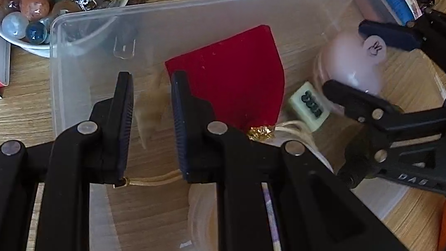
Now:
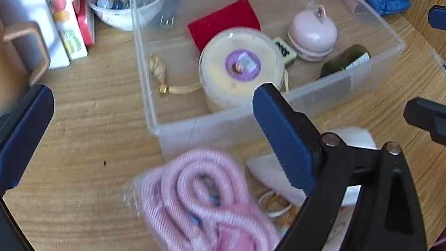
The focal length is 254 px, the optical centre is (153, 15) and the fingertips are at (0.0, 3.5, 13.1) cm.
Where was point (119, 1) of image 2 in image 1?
[37, 23]
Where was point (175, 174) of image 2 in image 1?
out of view
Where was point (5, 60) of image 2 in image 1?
out of view
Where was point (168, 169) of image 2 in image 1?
out of view
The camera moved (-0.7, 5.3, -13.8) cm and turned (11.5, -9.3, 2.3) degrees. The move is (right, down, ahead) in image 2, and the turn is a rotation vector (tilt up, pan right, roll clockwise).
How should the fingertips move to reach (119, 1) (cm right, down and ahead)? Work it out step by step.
Match in image 1: (37, 23)
Lens distortion: small
Corrected for the turn = (37, 23) rotated by (-11.5, 9.3, -2.3) degrees = (83, 77)
Disparity in y = 77 - 1 = 76 px
Pixels from centre = 77 - 15 = 62 px
Depth = (focal length · move down - pixels from centre · move ahead) / disparity = (254 · 5.3 - 62 · (-13.8)) / 76 = (1346.2 - (-855.6)) / 76 = 2201.8 / 76 = 29.0 cm
Right of the camera = (x - centre x) · depth / focal length = (119 - 153) · 29.0 / 254 = -3.9 cm
Down from the camera = (y - centre y) · depth / focal length = (1 - 15) · 29.0 / 254 = -1.6 cm
Offset = (right, down, depth) - fingertips = (-3.9, -1.6, 29.0) - (0.0, 3.5, 13.1) = (-3.9, -5.1, 15.9) cm
Between the fingers? no
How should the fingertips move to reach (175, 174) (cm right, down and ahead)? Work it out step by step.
Match in image 1: out of view, so can't triangulate
Depth ≈ 15.7 cm
Right of the camera ≈ 1.6 cm
Down from the camera ≈ 11.4 cm
Offset = (right, down, depth) - fingertips = (1.6, 11.4, 15.7) - (0.0, 3.5, 13.1) = (1.6, 7.9, 2.6) cm
Between the fingers? no
